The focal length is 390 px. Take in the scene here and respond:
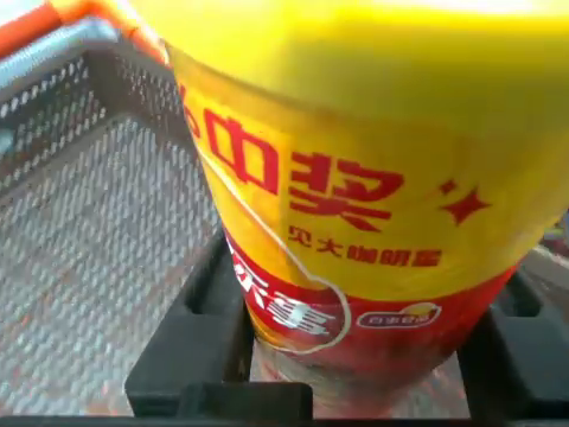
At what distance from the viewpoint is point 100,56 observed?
0.396 m

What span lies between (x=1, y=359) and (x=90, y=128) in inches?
8.73

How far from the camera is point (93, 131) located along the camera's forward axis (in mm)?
421

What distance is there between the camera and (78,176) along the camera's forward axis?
397mm

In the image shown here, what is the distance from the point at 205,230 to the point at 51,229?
5.44 inches

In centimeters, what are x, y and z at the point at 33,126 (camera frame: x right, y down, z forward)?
(-23.3, -8.1, 39.2)

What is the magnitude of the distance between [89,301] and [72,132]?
17.4 cm

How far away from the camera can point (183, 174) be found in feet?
1.294

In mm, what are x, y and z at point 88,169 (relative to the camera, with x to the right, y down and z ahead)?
(-188, -43, 400)

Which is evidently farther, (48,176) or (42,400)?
(48,176)

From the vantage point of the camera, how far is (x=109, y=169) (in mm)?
399

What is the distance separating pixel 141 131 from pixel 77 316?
7.31 inches

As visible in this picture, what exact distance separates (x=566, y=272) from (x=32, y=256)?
424 mm

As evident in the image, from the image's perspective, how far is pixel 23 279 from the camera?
355mm

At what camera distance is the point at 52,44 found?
1.313ft

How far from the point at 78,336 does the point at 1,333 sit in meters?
0.060

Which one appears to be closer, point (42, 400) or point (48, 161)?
point (42, 400)

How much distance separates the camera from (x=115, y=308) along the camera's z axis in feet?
1.116

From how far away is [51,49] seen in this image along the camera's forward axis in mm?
397

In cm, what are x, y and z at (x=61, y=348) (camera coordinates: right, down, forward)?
(-17.6, 10.7, 32.7)
